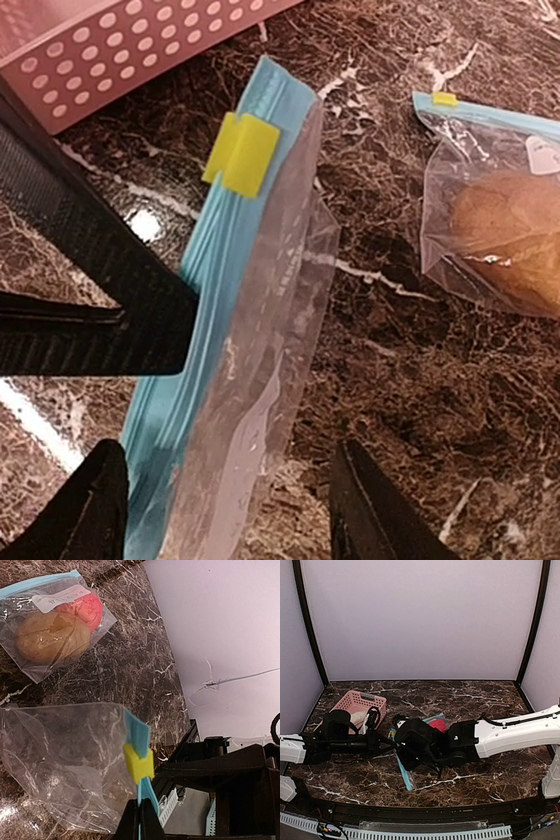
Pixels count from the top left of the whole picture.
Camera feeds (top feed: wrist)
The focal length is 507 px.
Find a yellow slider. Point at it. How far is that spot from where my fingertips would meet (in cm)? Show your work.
Where the fingertips would meet: at (228, 464), depth: about 9.4 cm
Yellow slider: at (241, 154), depth: about 9.3 cm
Ahead = object depth - fingertip depth = 9.3 - 9.4 = -0.1 cm
Right of the fingertips: about 0.2 cm
Down from the fingertips: about -6.2 cm
Straight-line distance = sqrt(ahead^2 + right^2 + down^2) = sqrt((-0.1)^2 + 0.2^2 + (-6.2)^2) = 6.2 cm
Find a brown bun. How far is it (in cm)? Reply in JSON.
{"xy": [527, 238], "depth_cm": 19.2}
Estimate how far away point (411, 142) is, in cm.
27.6
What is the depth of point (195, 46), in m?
0.29
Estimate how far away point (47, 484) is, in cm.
21.9
